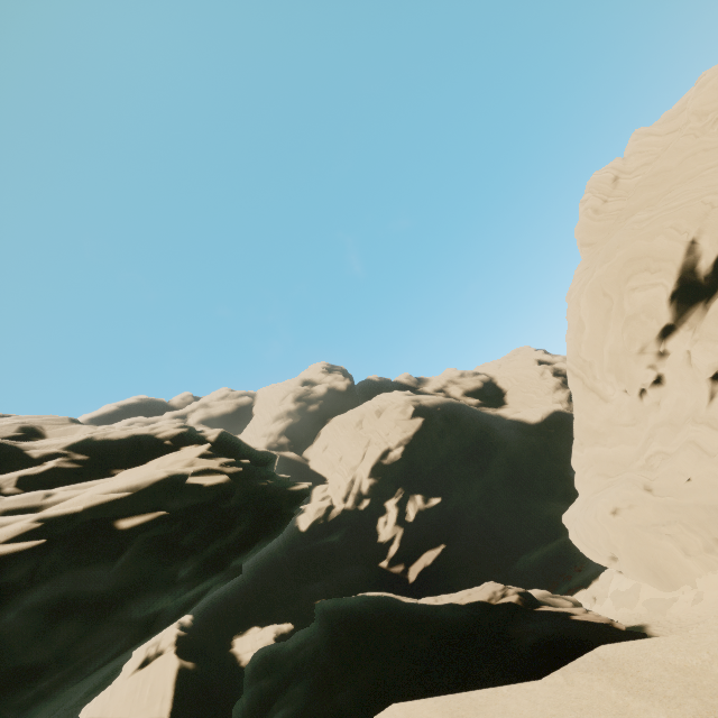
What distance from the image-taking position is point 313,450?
67938 mm

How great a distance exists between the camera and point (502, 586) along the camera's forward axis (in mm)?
19047

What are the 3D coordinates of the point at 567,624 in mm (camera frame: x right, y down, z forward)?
(9003, 11479, 15531)

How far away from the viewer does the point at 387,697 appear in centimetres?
1522

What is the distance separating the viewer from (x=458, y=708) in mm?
1967

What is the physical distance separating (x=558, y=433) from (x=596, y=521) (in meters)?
52.2

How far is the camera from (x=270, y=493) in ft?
38.5

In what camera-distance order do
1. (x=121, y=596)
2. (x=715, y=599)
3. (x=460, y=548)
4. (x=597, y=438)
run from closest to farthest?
(x=121, y=596), (x=715, y=599), (x=597, y=438), (x=460, y=548)

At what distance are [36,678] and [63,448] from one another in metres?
8.75

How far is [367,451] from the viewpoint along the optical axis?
59.2 meters

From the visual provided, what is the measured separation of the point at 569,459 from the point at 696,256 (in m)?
53.7

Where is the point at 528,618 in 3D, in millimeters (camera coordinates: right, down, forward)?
(7819, 11948, 16516)

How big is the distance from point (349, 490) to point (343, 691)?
4101 cm

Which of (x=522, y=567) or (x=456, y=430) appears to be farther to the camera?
(x=456, y=430)

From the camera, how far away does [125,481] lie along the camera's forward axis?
9023mm

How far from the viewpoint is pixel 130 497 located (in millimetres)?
8781

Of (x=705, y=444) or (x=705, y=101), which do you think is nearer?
(x=705, y=444)

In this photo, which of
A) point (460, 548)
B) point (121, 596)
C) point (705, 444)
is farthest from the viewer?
point (460, 548)

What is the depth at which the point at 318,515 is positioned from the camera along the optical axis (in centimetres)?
5322

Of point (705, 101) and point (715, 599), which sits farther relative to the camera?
point (705, 101)

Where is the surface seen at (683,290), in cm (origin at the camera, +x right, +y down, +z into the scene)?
(2239, -476, 2475)

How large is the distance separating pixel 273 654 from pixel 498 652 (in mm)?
12649

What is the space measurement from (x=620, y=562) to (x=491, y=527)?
90.8ft
